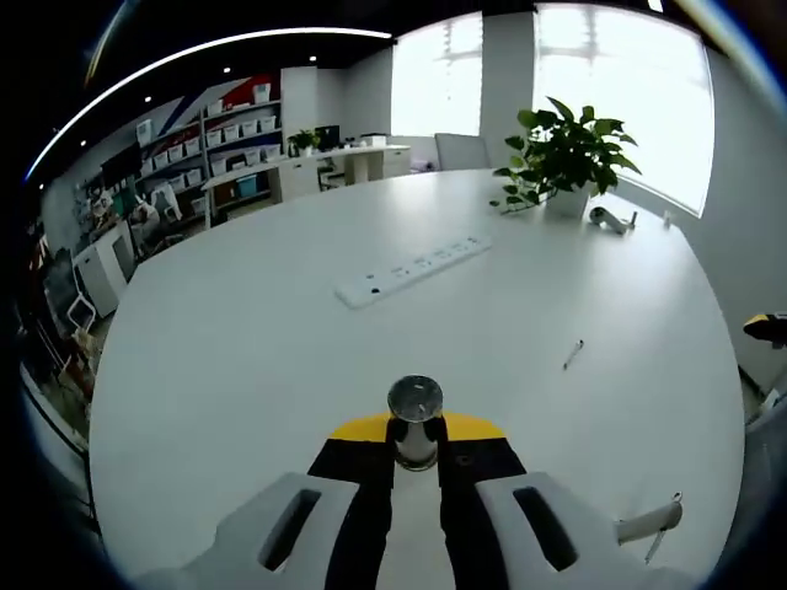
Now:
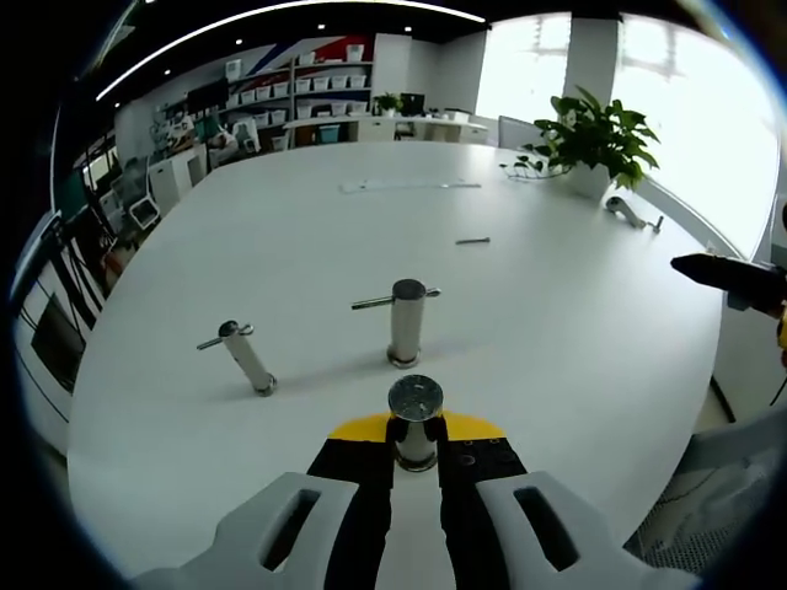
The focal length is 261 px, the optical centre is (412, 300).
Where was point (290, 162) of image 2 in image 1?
[232, 248]
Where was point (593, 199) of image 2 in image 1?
[576, 216]
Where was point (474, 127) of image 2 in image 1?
[395, 148]
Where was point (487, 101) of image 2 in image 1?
[401, 119]
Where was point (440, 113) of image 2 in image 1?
[358, 141]
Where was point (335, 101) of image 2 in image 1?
[247, 149]
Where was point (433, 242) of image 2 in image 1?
[544, 379]
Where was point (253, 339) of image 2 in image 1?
out of view
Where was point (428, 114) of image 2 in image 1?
[346, 145]
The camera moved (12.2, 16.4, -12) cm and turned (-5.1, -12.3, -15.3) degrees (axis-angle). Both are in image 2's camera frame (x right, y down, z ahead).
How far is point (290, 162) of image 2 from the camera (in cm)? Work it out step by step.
Match in image 1: (232, 248)
Lens distortion: too large to triangulate
Depth ≈ 62.4 cm
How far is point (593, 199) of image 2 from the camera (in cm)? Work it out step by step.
Match in image 1: (576, 216)
Lens distortion: too large to triangulate
Depth ≈ 63.0 cm
